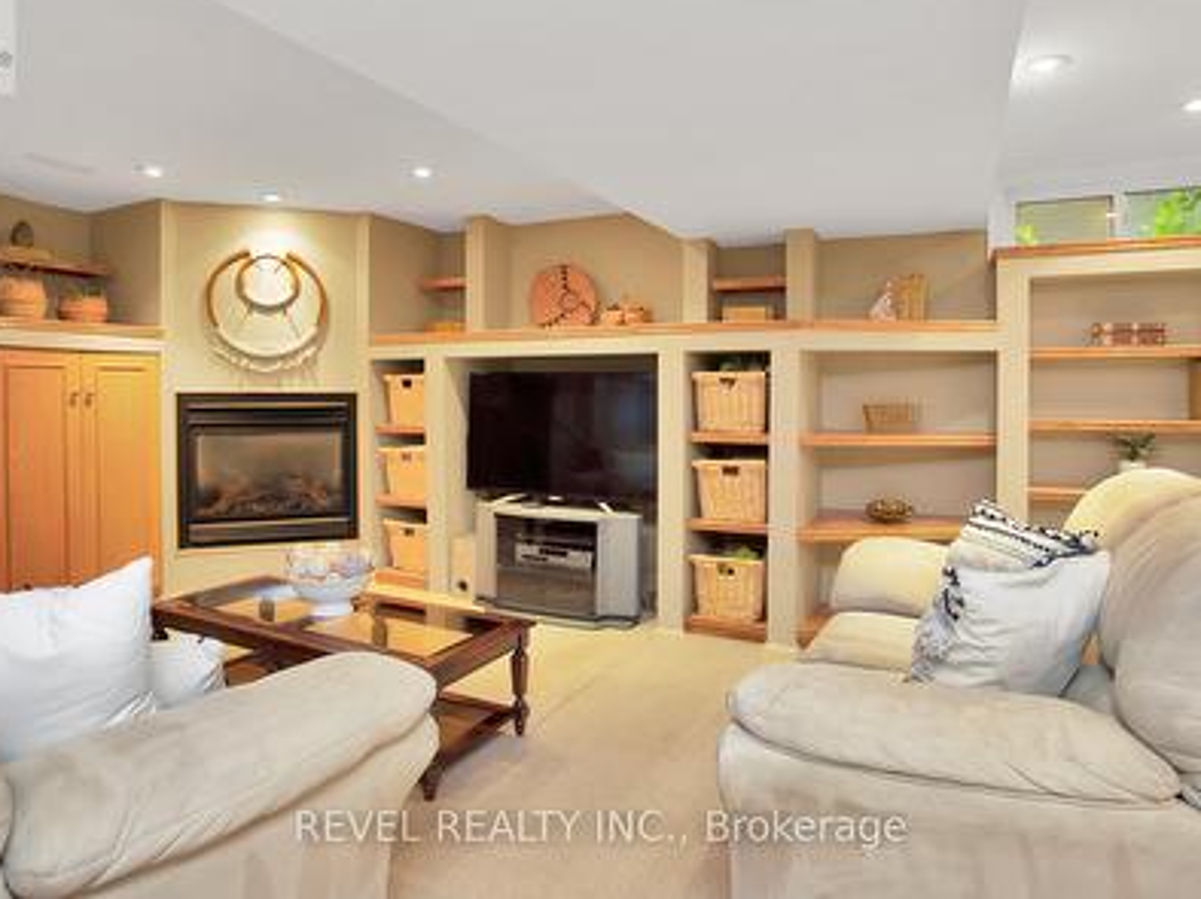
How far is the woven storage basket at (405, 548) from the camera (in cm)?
473.4
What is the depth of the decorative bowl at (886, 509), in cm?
382.9
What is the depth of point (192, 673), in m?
1.717
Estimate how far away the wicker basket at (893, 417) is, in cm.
399.2
